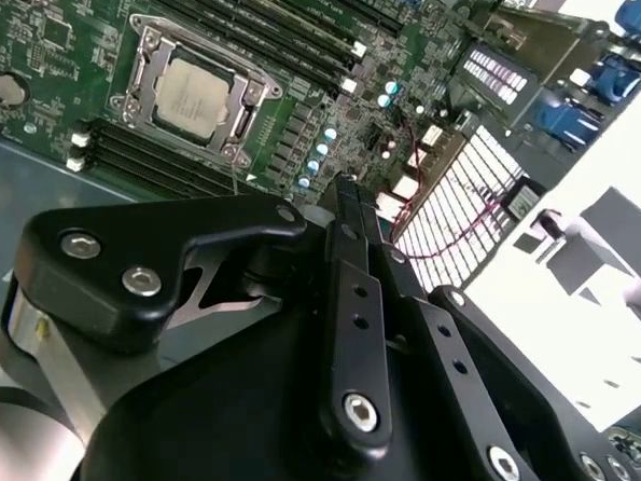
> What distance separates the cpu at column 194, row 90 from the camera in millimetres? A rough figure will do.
272 mm.
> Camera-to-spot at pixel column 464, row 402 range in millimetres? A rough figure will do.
73 mm.
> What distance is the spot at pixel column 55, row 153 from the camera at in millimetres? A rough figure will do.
306 mm.
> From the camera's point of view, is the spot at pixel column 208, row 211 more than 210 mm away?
No.
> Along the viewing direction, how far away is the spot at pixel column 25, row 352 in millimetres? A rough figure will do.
79 mm.
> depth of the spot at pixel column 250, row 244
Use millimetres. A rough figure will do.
101 mm.
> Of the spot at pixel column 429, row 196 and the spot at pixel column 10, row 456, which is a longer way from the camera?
The spot at pixel column 10, row 456.
